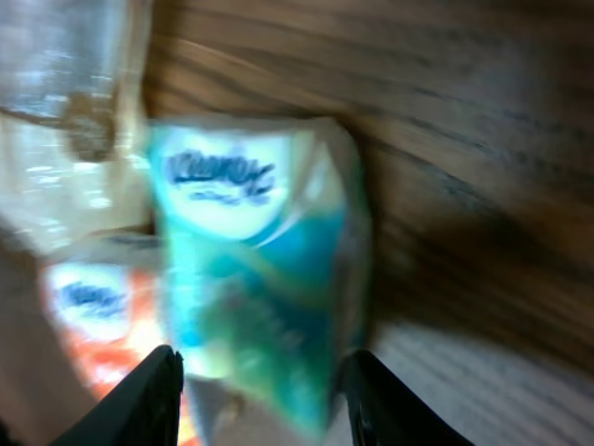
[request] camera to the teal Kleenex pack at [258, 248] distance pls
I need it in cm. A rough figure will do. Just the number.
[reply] 9
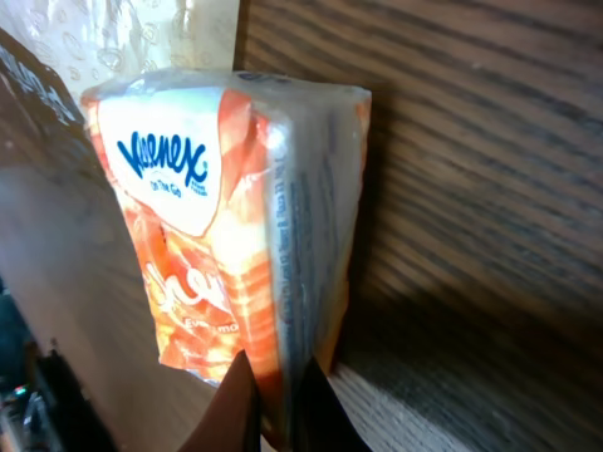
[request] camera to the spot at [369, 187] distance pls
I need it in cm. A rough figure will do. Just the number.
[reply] 8
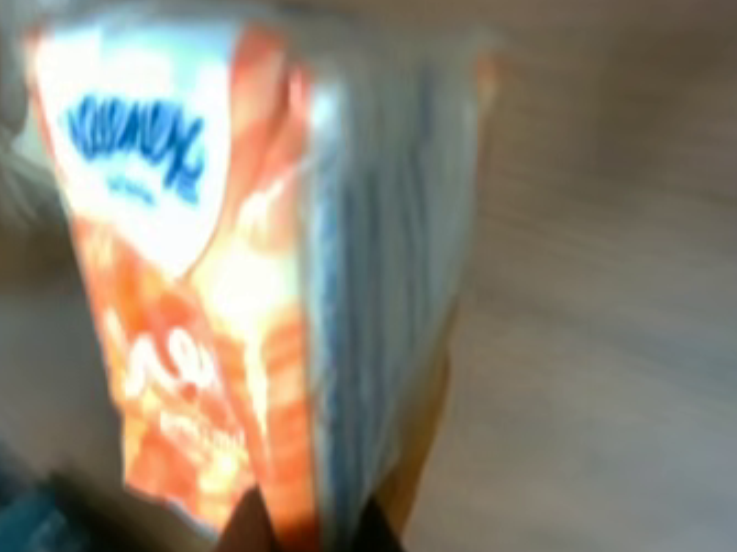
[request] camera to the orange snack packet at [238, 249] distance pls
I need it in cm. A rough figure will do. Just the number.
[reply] 7
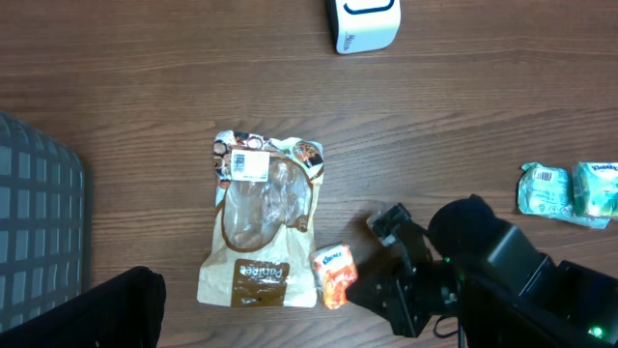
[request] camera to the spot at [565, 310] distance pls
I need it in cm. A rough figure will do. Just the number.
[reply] 24
